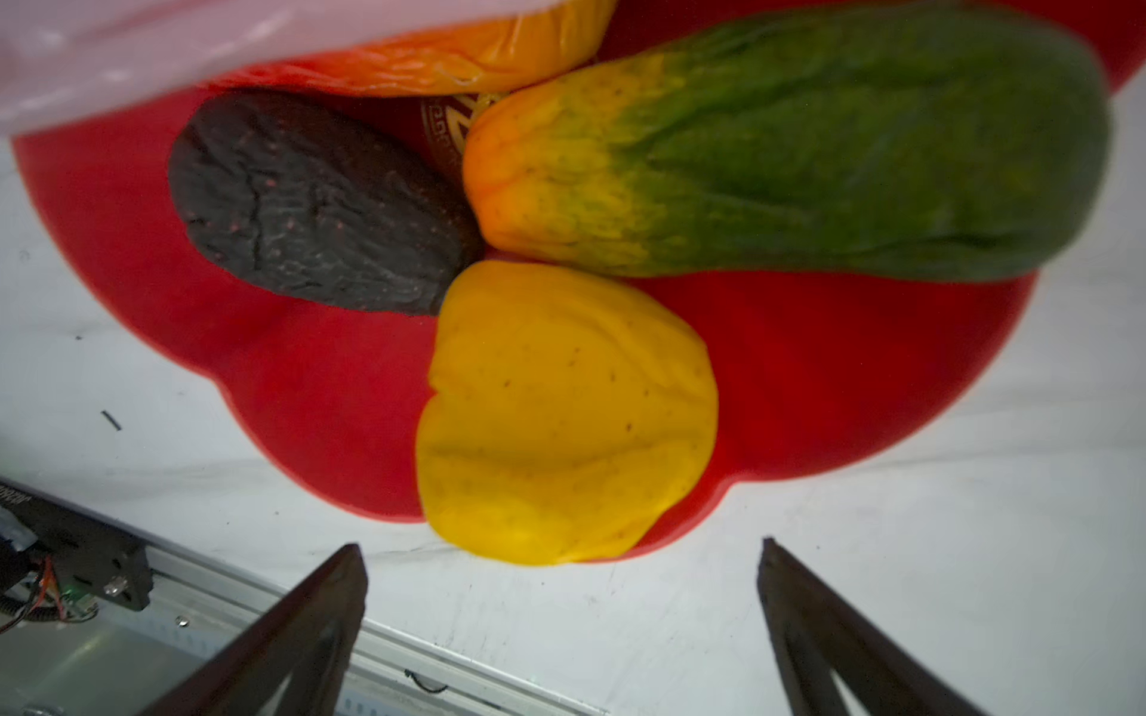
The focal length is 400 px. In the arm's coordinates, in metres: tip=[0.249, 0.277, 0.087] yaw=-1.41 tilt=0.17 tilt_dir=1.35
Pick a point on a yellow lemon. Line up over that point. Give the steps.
Yellow lemon: at (564, 409)
Going straight down, the gripper lands at: (592, 397)
Offset right in the picture ≈ 0.000 m
Offset up in the picture ≈ 0.044 m, ignoring height (the point only appears below the landing spot because of the viewpoint)
Picture right, in the arm's axes = (cos(yaw), sin(yaw)) = (cos(-1.41), sin(-1.41)) = (0.160, -0.987)
Picture up, in the arm's axes = (-sin(yaw), cos(yaw)) = (0.987, 0.160)
Move = offset right × picture right + offset up × picture up = 0.000 × (0.160, -0.987) + 0.044 × (0.987, 0.160) = (0.043, 0.007) m
New position = tip + move = (0.249, 0.277) + (0.043, 0.007) = (0.292, 0.284) m
Distance to move = √(0.043² + 0.007²) = 0.044 m
Lined up before the move (within 0.02 m)? 0.044 ≥ 0.02, so no
